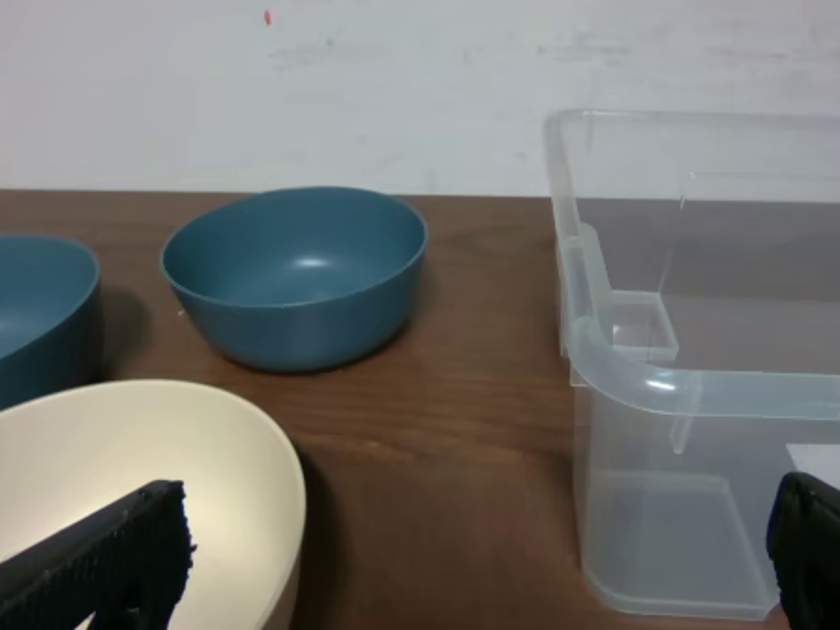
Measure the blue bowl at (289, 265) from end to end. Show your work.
Real size ≈ 14.8 cm
Endpoints: (167, 279), (417, 279)
Apparent size = 417 - 167 = 250 px
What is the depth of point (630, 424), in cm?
18.3
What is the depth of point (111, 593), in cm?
7.6
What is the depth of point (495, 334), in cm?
41.2
